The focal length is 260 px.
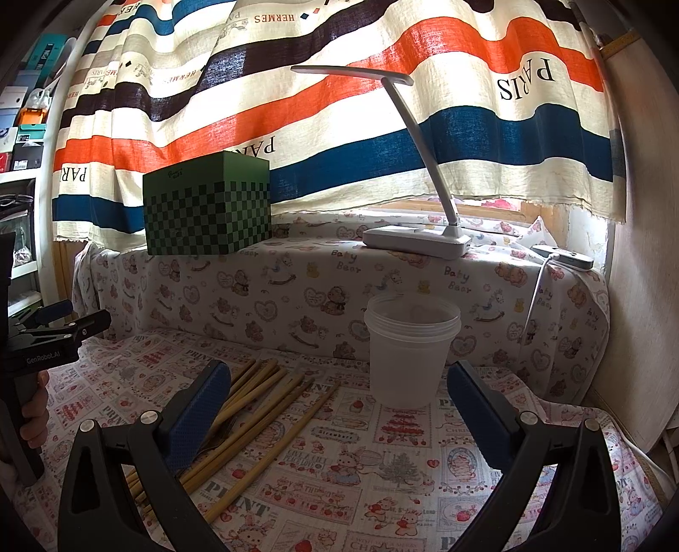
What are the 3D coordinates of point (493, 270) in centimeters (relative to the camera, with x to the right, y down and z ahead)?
(18.0, -1.8, 26.6)

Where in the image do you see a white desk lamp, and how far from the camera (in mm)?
(418,240), 283 mm

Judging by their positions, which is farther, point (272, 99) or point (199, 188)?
point (272, 99)

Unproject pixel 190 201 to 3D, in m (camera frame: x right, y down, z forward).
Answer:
(-0.195, -0.111, 0.290)

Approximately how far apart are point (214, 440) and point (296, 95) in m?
0.519

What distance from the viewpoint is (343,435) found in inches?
8.30

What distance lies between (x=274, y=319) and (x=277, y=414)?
14.0cm

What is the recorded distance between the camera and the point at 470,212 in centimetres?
39.4

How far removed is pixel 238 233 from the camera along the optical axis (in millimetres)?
323

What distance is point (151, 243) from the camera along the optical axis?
32.6 cm

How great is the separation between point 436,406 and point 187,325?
390 mm

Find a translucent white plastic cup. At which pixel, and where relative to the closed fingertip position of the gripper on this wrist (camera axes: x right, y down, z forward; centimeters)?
(410,350), offset (6.0, 1.9, 8.6)

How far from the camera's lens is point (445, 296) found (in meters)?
0.286

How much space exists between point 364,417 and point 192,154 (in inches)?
18.72

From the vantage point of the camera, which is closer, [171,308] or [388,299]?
[388,299]

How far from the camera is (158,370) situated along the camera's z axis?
0.915 feet

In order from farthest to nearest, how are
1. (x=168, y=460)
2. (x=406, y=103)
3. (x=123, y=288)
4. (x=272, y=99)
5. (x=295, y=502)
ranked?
(x=123, y=288) > (x=272, y=99) > (x=406, y=103) > (x=295, y=502) > (x=168, y=460)

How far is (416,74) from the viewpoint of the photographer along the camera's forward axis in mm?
244

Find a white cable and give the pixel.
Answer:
(540, 271)

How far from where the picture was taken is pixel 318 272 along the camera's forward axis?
1.017 feet
